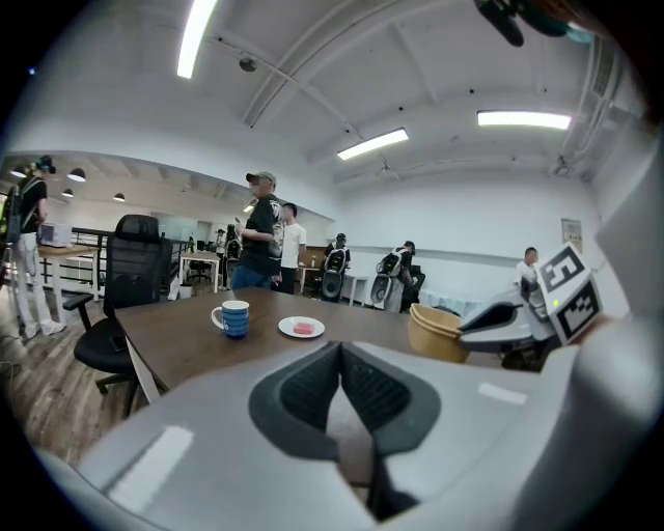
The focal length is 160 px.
Of the two, the spot at pixel column 426, row 202 and the spot at pixel column 321, row 123, which one is farther back?
The spot at pixel column 426, row 202.

I want to know how far the spot at pixel column 203, row 370 is from the camera. A rough figure will do.
About 0.2 m from the camera.

Please estimate how far the spot at pixel column 356, row 276 lies from the spot at pixel column 321, row 123. A rough figure will do.
It comes to 3.2 m.

